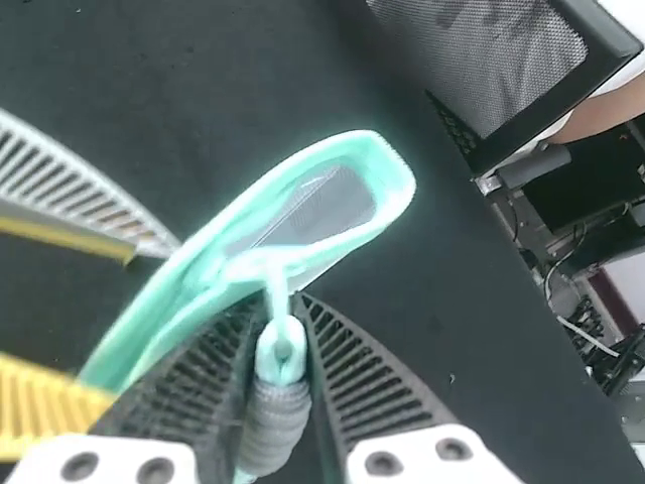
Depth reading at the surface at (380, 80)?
50.9 cm
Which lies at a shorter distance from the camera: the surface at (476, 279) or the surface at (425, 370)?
The surface at (425, 370)
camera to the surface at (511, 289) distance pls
47.0 cm
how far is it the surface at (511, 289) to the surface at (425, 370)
14.5 cm
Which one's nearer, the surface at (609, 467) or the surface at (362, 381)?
The surface at (362, 381)
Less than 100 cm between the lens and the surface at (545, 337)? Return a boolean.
True
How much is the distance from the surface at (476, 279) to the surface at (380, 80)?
23.9 cm
